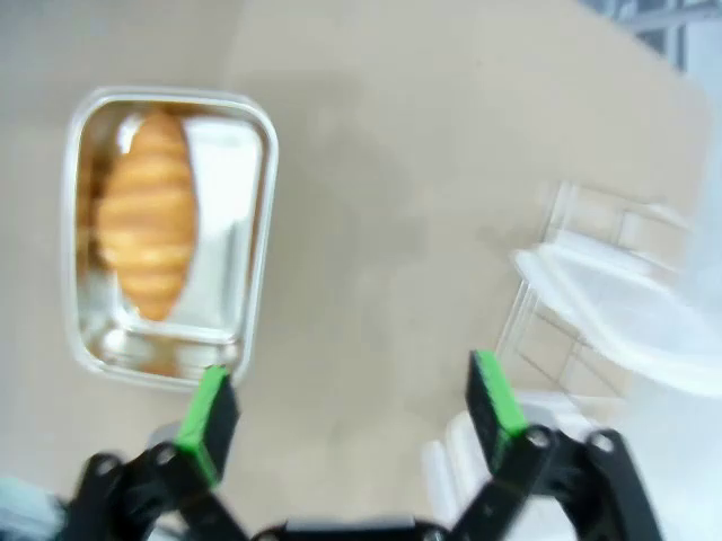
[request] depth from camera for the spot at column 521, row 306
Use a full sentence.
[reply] From where the picture was taken, the spot at column 521, row 306 is about 33.4 cm away.
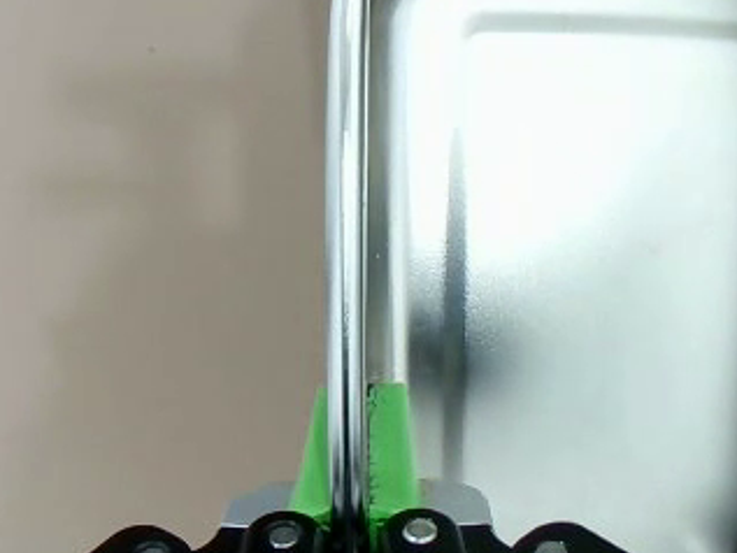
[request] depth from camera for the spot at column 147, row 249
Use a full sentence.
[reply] From where the picture was taken, the spot at column 147, row 249 is about 29.7 cm away.
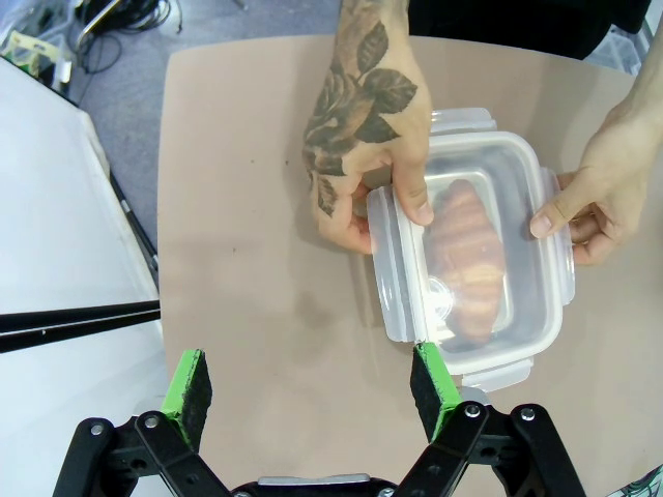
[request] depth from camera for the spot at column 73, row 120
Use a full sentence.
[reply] From where the picture was taken, the spot at column 73, row 120 is about 112.7 cm away.
